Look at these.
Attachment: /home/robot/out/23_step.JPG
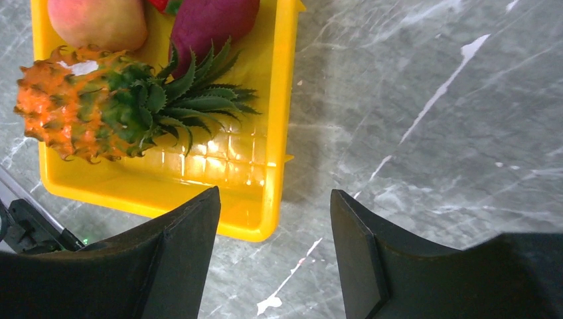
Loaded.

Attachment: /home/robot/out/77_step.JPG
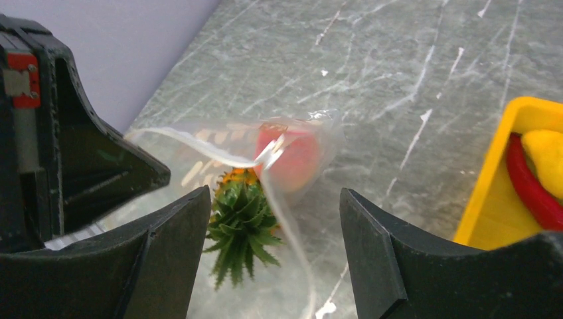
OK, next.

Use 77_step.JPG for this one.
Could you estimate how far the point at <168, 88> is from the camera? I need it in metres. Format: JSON {"estimate_m": 0.597}
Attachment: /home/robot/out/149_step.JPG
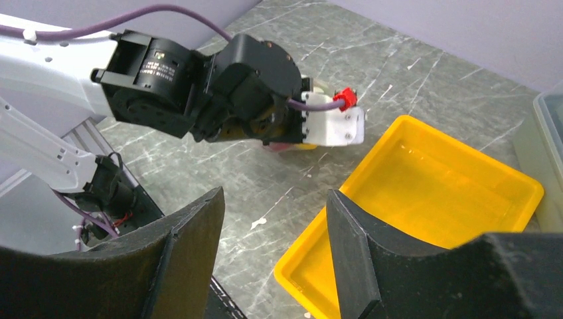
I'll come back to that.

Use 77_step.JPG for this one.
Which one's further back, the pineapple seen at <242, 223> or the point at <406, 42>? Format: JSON {"estimate": "point at <406, 42>"}
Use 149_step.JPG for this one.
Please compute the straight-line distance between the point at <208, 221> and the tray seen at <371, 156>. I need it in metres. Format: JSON {"estimate_m": 0.427}
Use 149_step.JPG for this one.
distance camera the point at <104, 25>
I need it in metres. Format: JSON {"estimate_m": 0.252}
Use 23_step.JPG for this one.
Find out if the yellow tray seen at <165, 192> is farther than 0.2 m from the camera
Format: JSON {"estimate": true}
